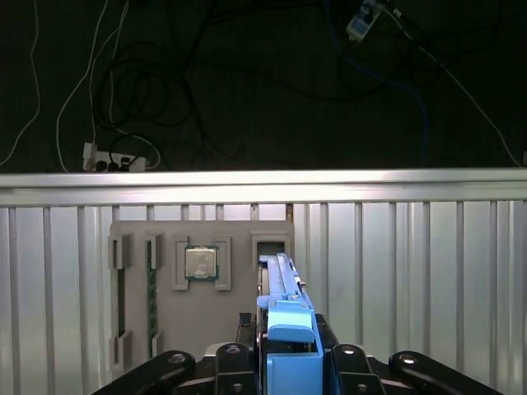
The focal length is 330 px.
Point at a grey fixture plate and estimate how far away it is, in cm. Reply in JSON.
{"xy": [216, 313], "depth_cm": 36.6}
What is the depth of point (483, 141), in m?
1.24
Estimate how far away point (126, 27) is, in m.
1.20
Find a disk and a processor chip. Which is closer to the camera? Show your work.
Disk: at (277, 284), depth ≈ 18.6 cm
Processor chip: at (200, 263), depth ≈ 35.4 cm
Depths: 18.6 < 35.4
Closer: disk
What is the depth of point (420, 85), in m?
1.23
